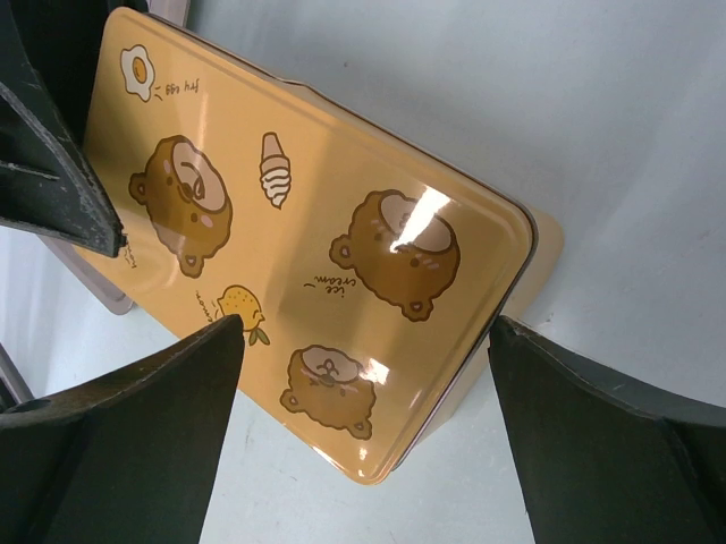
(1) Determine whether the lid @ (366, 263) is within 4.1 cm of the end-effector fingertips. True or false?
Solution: true
